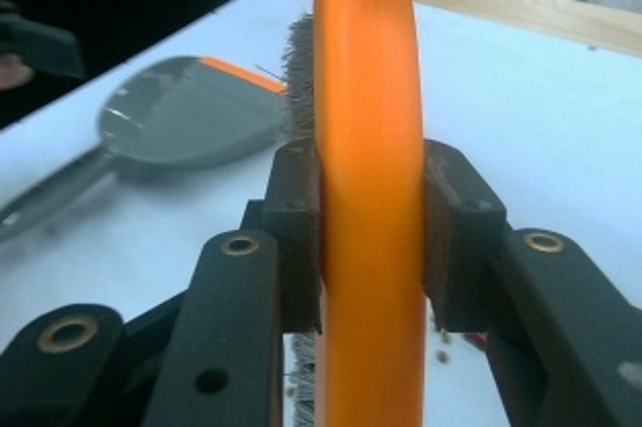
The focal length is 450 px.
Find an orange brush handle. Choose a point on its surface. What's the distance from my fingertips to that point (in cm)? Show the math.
Where the fingertips would meet: pixel (366, 206), depth: about 11.2 cm
Orange brush handle: pixel (366, 70), depth: about 8.0 cm
Ahead = object depth - fingertip depth = 8.0 - 11.2 = -3.2 cm
Right of the fingertips: about -0.3 cm
Down from the fingertips: about -2.6 cm
Total distance = sqrt(ahead^2 + right^2 + down^2) = sqrt((-3.2)^2 + (-0.3)^2 + (-2.6)^2) = 4.1 cm
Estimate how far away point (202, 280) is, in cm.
6.3
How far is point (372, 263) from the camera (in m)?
0.08
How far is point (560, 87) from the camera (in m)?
0.34
